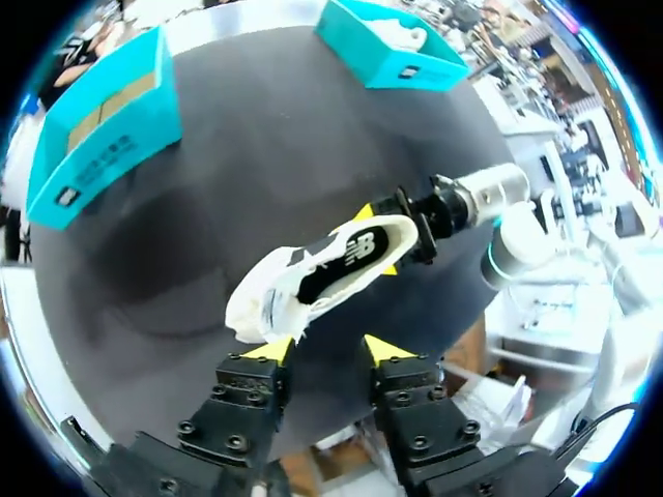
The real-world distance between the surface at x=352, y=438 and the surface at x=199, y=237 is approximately 114.0 cm.
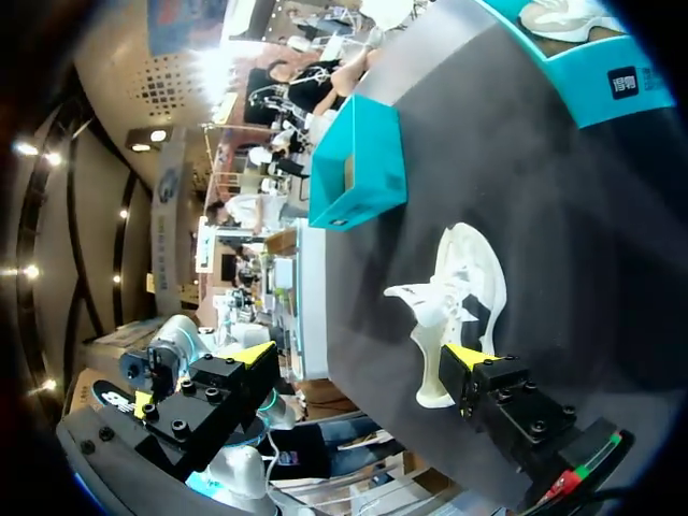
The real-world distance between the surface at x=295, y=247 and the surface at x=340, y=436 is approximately 127.3 cm.
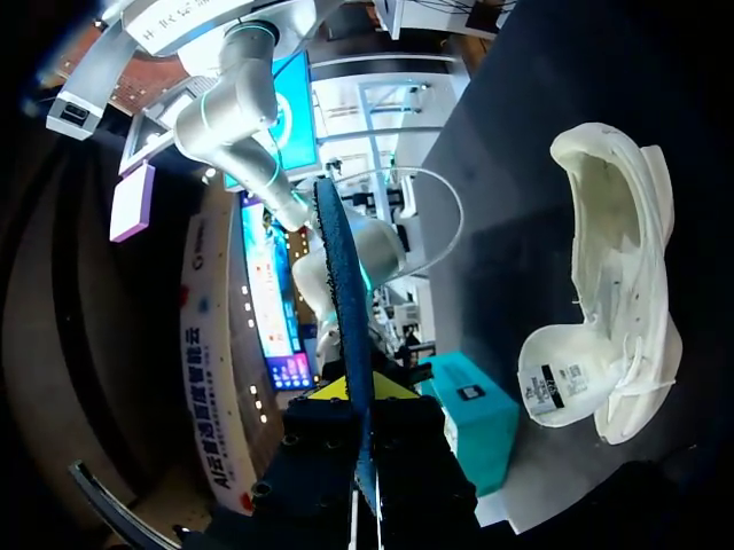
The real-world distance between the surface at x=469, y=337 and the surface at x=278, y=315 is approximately 592.4 cm.
